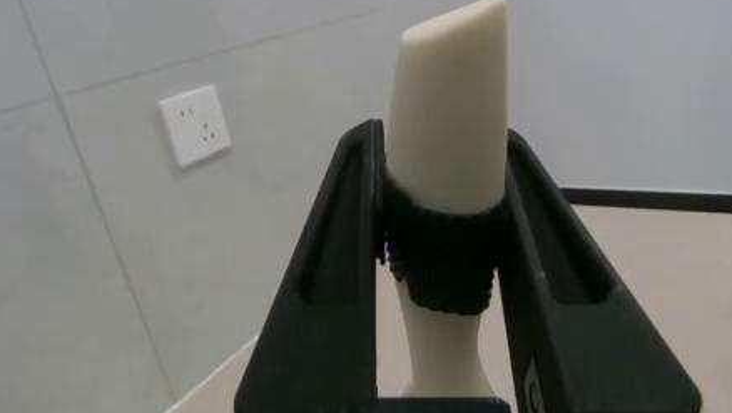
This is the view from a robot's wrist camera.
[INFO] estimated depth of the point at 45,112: 22.4 in
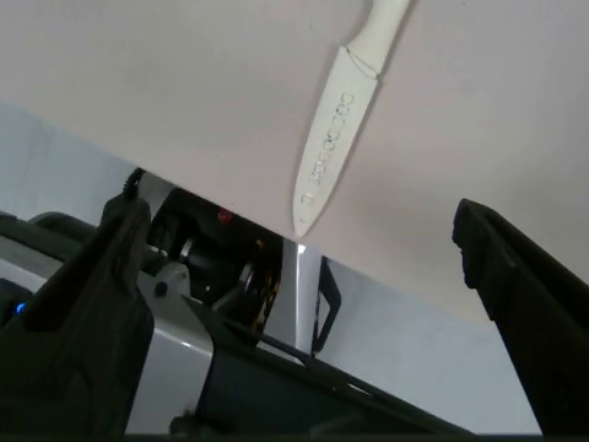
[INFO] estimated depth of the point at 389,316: 40.5 in
